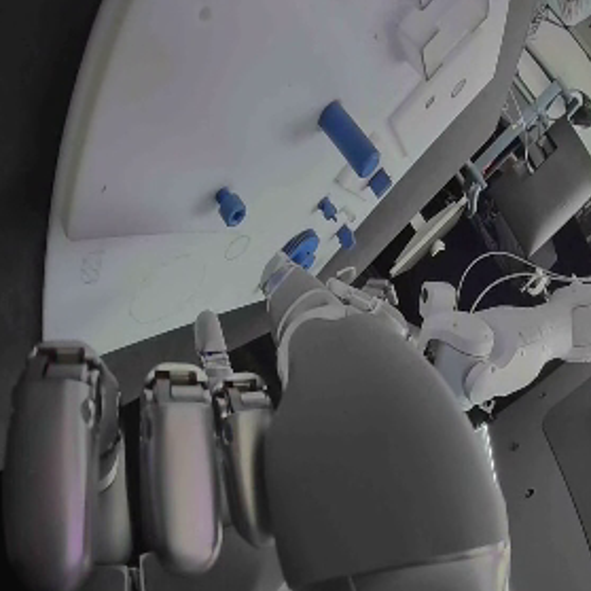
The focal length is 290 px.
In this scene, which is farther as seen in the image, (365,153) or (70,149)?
(365,153)

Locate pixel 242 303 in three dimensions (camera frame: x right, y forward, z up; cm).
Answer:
(-6.1, 32.9, -0.7)

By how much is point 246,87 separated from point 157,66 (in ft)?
0.134

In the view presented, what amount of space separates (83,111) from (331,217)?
22.6cm

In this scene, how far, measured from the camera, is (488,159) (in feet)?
3.801

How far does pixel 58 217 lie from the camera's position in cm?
9.4

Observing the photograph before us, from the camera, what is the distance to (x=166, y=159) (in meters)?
0.105

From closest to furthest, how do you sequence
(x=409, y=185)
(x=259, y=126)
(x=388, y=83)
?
(x=259, y=126)
(x=388, y=83)
(x=409, y=185)

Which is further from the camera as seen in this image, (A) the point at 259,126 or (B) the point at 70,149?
(A) the point at 259,126

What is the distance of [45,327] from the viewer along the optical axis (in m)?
0.124

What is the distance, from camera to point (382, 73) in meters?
0.173

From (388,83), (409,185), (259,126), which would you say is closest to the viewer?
(259,126)

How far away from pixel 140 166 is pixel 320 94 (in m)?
0.096

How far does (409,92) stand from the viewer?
22.0 cm

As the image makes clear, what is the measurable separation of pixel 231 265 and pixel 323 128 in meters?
0.124

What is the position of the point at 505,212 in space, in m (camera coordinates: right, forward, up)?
(1.171, 1.353, 0.412)

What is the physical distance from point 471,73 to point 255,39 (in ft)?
0.901

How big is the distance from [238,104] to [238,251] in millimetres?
129

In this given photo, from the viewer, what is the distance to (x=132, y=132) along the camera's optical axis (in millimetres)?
85

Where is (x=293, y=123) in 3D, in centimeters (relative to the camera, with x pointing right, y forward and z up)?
(-0.1, 14.5, 7.4)

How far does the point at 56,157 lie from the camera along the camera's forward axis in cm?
8.5

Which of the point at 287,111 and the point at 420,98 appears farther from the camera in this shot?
the point at 420,98

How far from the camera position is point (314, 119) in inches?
6.03
